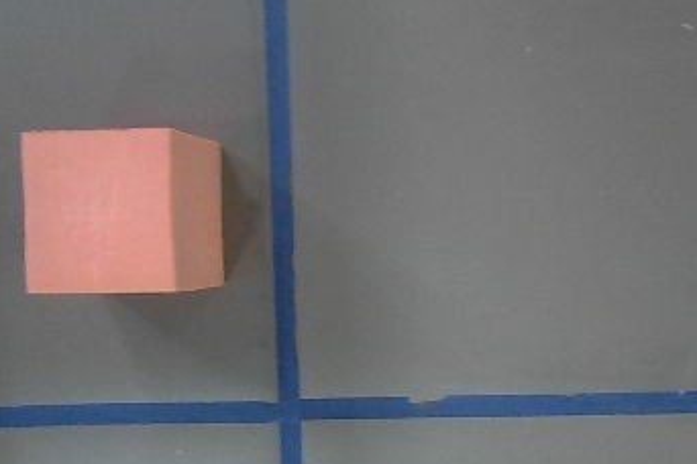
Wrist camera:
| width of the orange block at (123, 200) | 8 cm |
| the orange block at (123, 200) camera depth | 36 cm |
